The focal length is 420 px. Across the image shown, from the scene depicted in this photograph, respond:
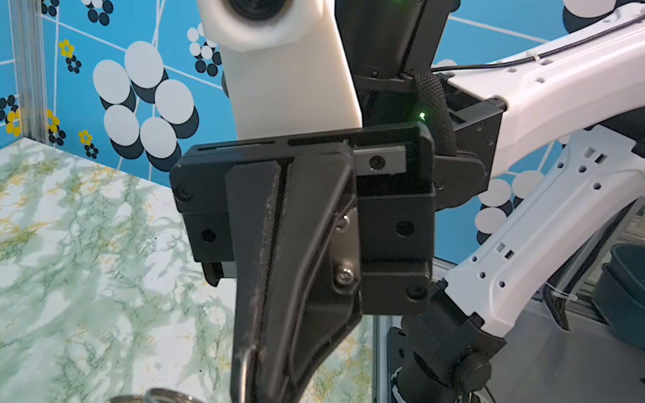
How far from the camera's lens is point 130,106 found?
2.450 ft

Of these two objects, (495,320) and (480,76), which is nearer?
(480,76)

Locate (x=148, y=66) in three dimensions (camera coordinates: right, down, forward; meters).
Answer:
(-0.316, -0.229, 0.711)

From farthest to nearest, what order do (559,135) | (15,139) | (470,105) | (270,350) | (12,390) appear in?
(15,139)
(12,390)
(559,135)
(470,105)
(270,350)

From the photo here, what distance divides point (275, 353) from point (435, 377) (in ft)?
1.40

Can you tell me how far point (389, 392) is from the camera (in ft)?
1.73

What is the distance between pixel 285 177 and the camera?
14.6cm

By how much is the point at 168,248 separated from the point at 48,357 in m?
0.23

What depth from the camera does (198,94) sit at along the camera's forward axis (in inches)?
28.54

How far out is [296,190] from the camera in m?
0.14

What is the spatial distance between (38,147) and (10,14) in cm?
22.3

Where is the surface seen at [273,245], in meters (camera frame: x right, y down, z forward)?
(-0.015, 0.012, 0.125)

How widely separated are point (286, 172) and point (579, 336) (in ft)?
2.50

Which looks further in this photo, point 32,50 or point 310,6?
point 32,50

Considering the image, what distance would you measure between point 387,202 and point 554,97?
183 mm

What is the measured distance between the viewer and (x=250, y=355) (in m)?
0.10

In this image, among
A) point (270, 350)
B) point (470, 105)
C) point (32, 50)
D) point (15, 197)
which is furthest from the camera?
point (32, 50)

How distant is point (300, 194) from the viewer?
135mm

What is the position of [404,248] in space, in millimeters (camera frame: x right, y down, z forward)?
(29, 17, 170)

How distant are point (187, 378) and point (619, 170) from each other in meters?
0.44

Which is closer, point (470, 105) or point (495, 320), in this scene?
point (470, 105)

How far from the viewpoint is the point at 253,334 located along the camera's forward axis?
10.5cm

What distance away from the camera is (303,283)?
11.9 cm
